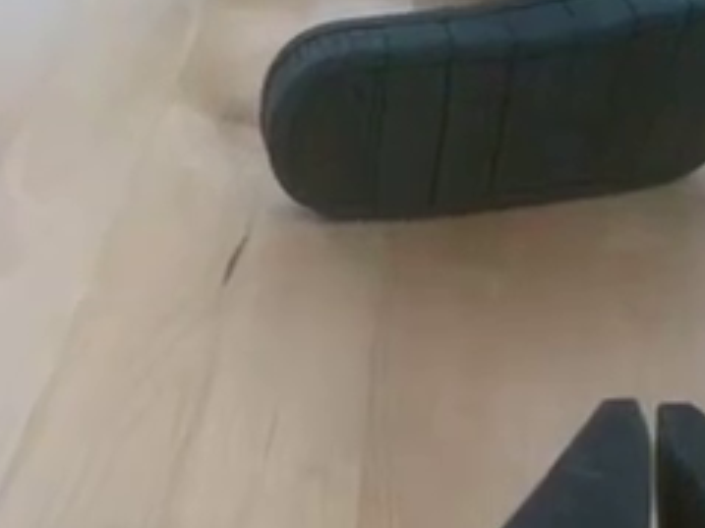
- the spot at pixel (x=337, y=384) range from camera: 0.313 meters.
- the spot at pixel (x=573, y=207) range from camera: 0.400 meters.
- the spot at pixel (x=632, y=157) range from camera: 0.389 meters.
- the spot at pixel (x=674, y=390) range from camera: 0.324 meters.
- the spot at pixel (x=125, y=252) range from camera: 0.352 meters.
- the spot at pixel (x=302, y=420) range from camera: 0.301 meters.
